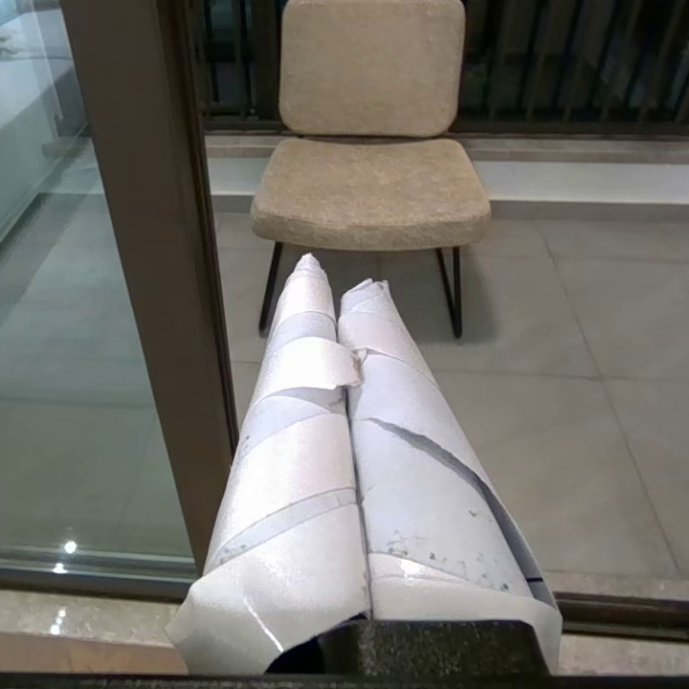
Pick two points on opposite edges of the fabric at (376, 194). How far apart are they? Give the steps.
Real span ≈ 63.6 cm
Endpoints: (257, 194), (486, 195)
Span in the image = √((486 − 257)² + (195 − 194)²) = 229 px
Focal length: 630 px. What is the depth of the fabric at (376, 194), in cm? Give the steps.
Distance = focal length × real span / span in the image = 630 × 63.6 / 229 = 175.0 cm
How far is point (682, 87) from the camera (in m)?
2.14
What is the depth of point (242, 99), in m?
2.33
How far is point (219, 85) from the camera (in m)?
2.30
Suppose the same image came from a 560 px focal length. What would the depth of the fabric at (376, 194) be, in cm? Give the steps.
Distance = focal length × real span / span in the image = 560 × 63.6 / 229 = 155.5 cm
